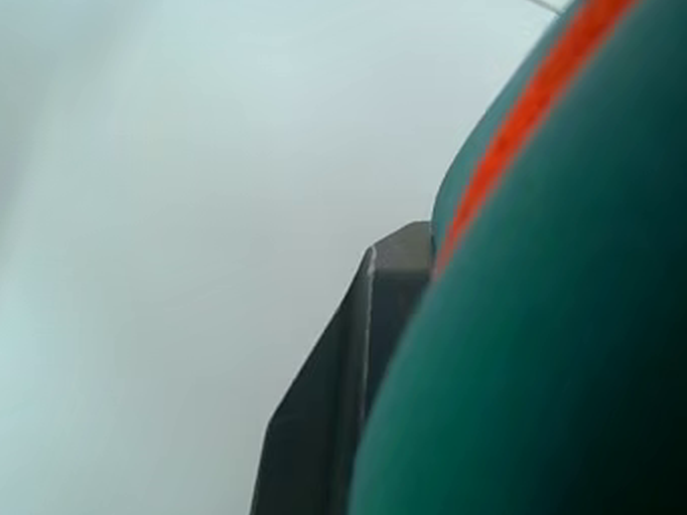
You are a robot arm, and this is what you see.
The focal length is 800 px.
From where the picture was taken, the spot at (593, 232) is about 6 centimetres away.
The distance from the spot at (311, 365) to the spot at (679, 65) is 4 centimetres.
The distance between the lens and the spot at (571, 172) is 6 centimetres.
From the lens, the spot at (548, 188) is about 6 centimetres away.
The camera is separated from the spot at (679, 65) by 6 centimetres.
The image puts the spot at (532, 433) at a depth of 6 centimetres.
